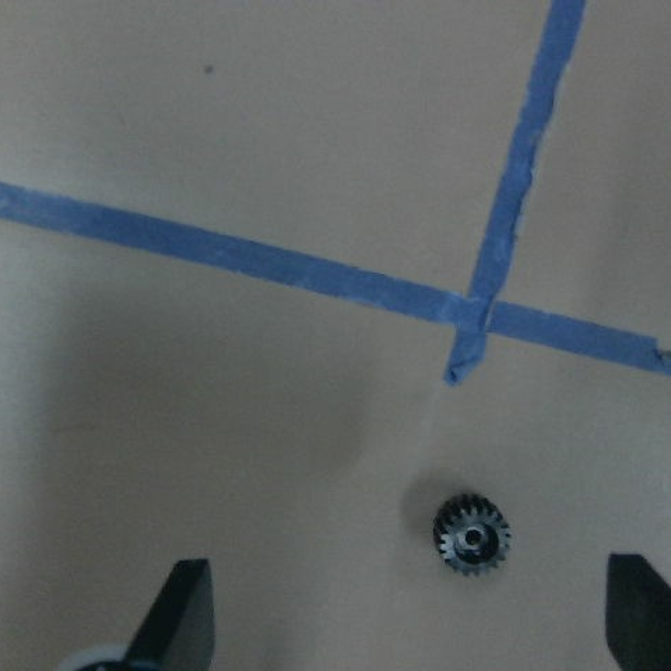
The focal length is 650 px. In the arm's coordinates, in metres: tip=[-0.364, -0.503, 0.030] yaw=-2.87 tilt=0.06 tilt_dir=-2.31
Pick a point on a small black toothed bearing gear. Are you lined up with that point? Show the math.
Small black toothed bearing gear: at (470, 530)
Going straight down, the gripper lands at: (390, 514)
Offset right in the image: about 0.024 m
Offset up in the image: about -0.004 m
Image right, in the arm's axes = (cos(yaw), sin(yaw)) = (cos(-2.87), sin(-2.87)) = (-0.963, -0.268)
Image up, in the arm's axes = (-sin(yaw), cos(yaw)) = (0.268, -0.963)
Move = offset right * image right + offset up * image up = 0.024 * (-0.963, -0.268) + (-0.004) * (0.268, -0.963) = (-0.024, -0.003) m
Goal = tip + move = (-0.364, -0.503) + (-0.024, -0.003) = (-0.388, -0.506) m
Distance to move = sqrt((-0.024)^2 + (-0.003)^2) = 0.024 m
Lined up (within 0.02 m)? 0.024 >= 0.02, so no
